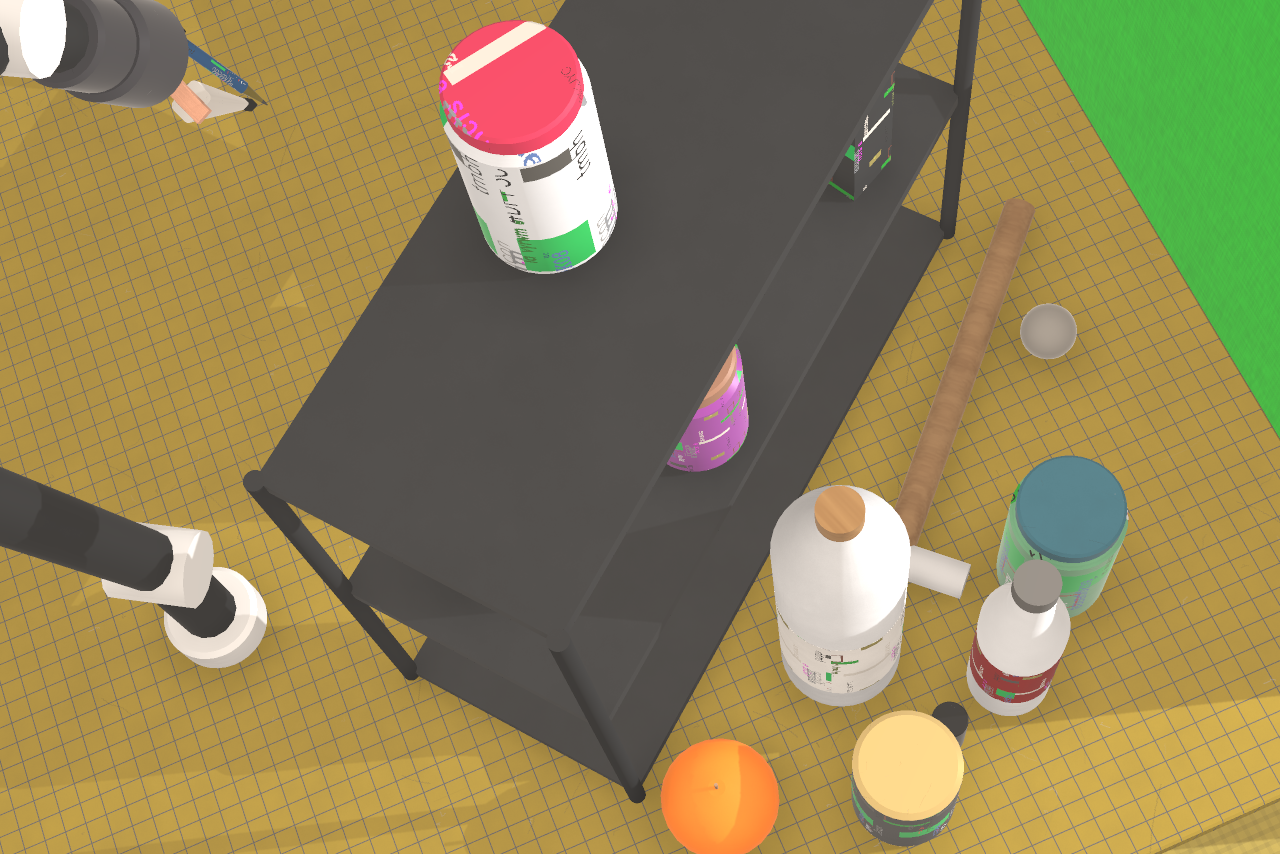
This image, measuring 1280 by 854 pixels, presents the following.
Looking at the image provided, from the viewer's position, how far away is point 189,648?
1435 mm

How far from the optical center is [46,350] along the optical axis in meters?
1.580

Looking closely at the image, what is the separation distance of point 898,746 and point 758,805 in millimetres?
109

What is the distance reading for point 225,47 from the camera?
167.4 centimetres

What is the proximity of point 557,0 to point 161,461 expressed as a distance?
20.43 inches

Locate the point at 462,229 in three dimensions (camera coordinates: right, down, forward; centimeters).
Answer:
(-10.2, -11.4, 110.5)

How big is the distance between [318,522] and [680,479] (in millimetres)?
374

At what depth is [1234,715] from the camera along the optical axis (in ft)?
4.514

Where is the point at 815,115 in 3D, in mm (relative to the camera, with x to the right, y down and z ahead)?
(101, -180, 1110)

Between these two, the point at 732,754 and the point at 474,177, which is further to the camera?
the point at 732,754

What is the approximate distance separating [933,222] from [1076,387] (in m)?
0.175

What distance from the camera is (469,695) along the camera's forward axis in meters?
1.424

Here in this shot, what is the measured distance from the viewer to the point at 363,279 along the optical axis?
5.171 ft

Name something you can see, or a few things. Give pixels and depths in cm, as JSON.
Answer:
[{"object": "bottle", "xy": [840, 592], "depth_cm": 117.7}]

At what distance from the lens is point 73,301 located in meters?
1.595

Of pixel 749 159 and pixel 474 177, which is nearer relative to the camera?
pixel 474 177

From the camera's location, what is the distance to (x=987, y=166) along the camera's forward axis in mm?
1559

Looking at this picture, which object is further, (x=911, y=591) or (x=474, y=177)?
(x=911, y=591)
